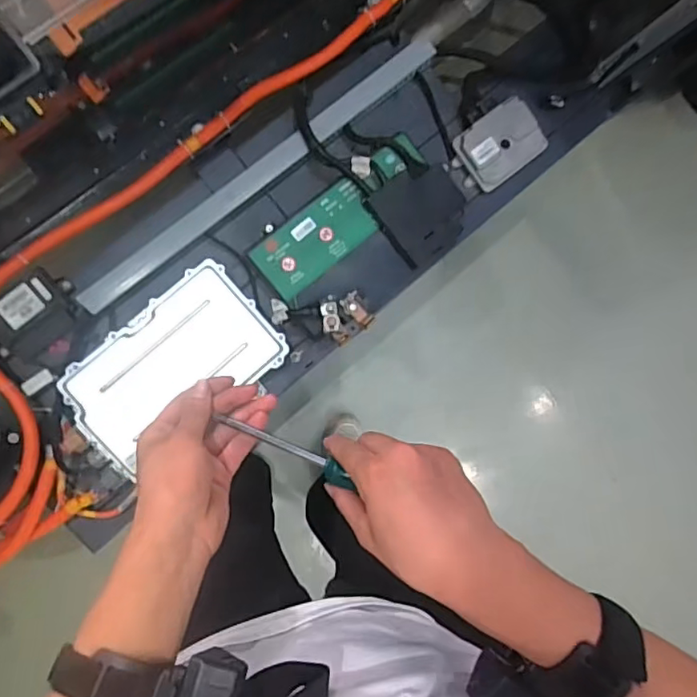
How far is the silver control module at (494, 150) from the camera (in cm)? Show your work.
Edge pixels: (466, 169), (535, 117)
Actual span ≈ 16.1 cm
Apparent span = √((535 - 466)² + (169 - 117)²) = 86 px
Focal length ≈ 570 px
Depth = focal length × actual span / apparent span = 570 × 16.1 / 86 = 106.7 cm
